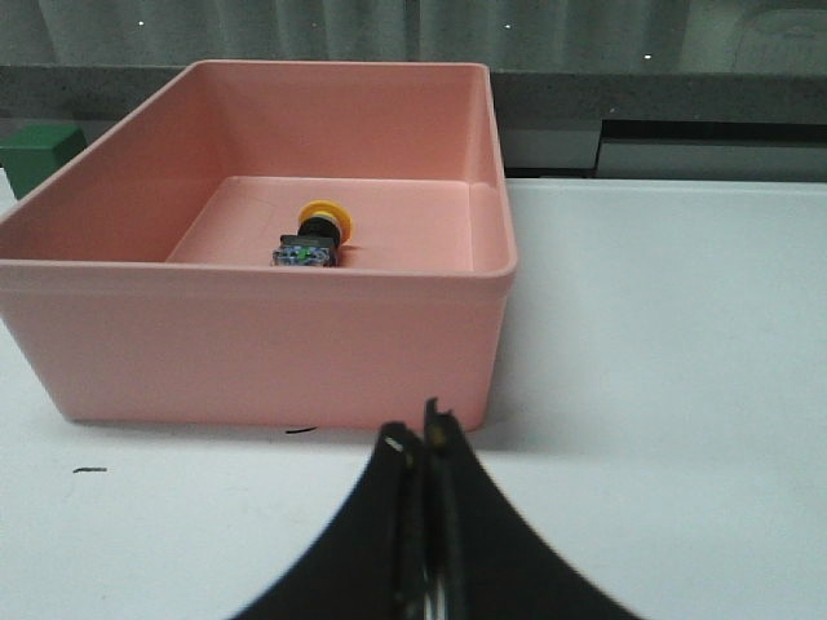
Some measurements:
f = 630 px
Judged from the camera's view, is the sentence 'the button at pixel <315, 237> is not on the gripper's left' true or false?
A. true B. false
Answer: B
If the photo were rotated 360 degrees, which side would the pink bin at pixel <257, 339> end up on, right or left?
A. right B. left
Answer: B
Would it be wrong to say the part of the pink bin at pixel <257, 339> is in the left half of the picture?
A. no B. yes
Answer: A
